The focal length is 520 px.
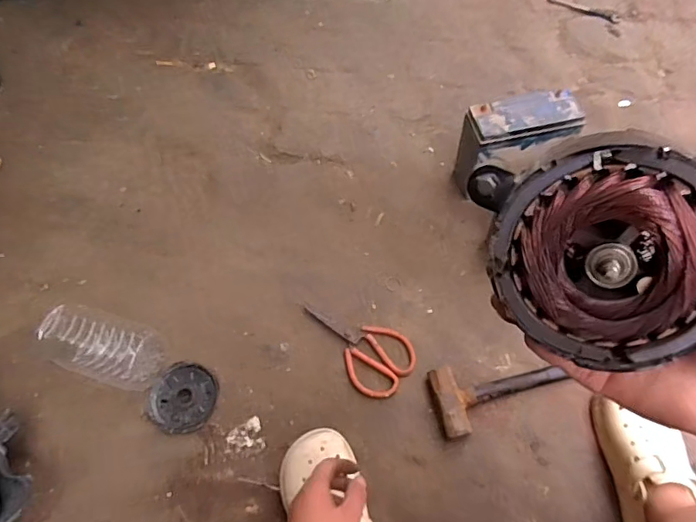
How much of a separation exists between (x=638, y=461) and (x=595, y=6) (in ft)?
3.263

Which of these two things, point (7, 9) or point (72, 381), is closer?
point (72, 381)

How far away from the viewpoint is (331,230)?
945 millimetres

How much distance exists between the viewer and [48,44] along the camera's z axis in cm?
118.9

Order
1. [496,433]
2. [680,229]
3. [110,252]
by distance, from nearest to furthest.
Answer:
[680,229]
[496,433]
[110,252]

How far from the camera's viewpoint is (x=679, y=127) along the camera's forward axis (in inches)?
39.63

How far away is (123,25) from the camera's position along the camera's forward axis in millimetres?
1220

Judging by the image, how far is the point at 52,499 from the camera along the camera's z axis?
762 millimetres

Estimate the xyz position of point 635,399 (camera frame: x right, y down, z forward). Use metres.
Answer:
(0.168, 0.081, 0.300)

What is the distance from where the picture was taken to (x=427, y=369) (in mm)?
808

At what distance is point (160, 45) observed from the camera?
45.75 inches

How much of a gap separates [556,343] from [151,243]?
2.727 feet

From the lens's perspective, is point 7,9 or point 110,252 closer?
point 110,252

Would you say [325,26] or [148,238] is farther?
[325,26]

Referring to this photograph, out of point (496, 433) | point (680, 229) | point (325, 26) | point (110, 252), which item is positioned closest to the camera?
point (680, 229)

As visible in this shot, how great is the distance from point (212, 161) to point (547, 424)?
75.7cm

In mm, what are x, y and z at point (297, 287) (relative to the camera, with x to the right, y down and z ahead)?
(-88, 46, 897)

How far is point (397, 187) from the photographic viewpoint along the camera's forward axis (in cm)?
98.7

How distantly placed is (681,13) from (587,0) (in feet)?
0.659

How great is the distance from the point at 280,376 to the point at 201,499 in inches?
8.05

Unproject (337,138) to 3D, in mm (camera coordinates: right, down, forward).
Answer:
(-20, -243, 1028)

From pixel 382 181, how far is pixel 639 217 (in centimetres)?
77.5

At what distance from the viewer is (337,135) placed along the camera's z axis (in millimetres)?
1032
